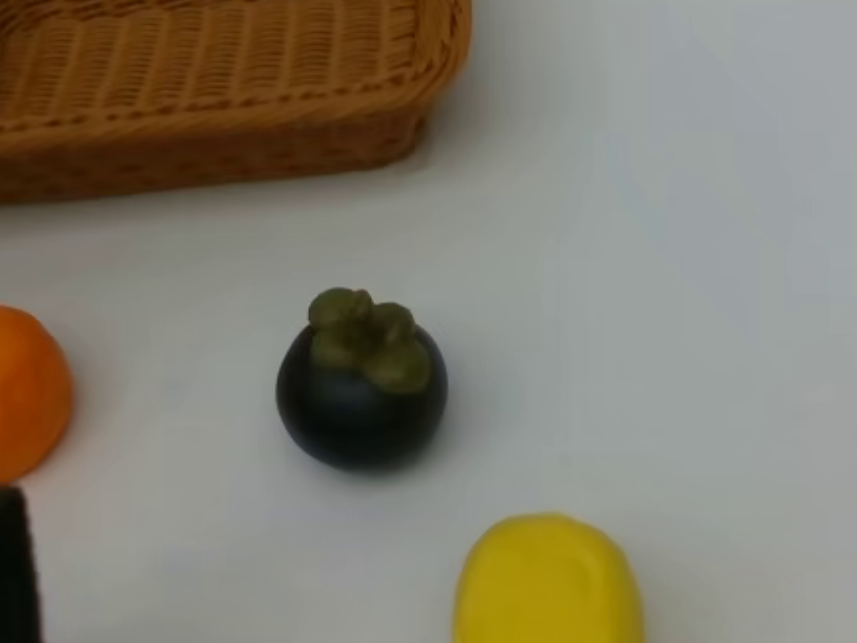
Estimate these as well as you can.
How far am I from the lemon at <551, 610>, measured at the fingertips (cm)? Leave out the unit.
22.9
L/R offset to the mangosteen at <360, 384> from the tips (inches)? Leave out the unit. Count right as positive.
-0.6
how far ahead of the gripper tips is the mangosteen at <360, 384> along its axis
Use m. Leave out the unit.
0.259
